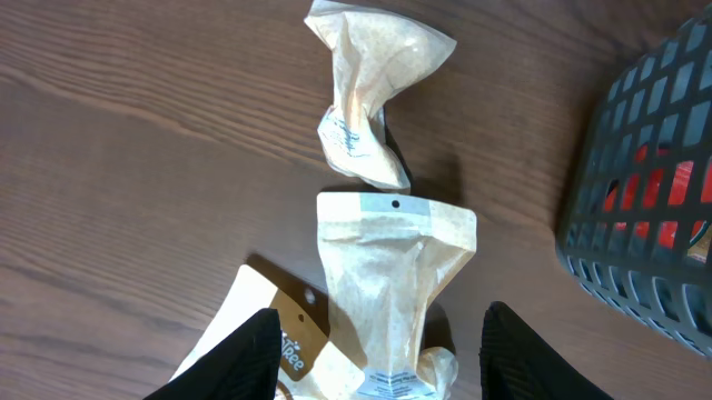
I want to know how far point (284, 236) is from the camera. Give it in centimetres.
37.2
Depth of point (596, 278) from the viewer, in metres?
0.267
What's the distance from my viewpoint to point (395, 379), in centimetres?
32.2
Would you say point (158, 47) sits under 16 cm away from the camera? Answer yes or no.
no
